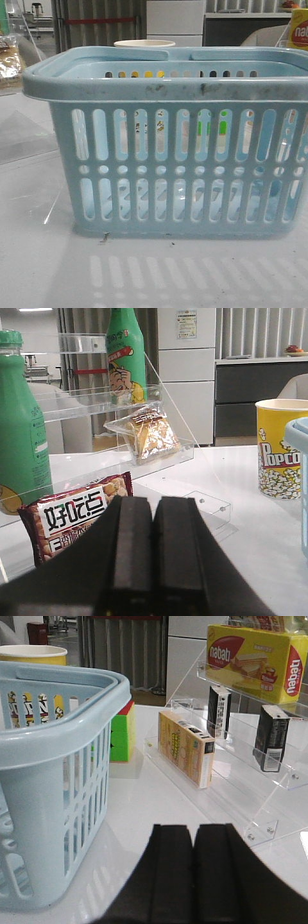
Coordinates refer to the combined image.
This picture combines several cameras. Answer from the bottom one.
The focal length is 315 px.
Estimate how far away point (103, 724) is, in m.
0.254
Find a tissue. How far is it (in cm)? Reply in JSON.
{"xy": [270, 738], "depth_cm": 38.3}
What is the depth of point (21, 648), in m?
0.573
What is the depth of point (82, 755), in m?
0.275
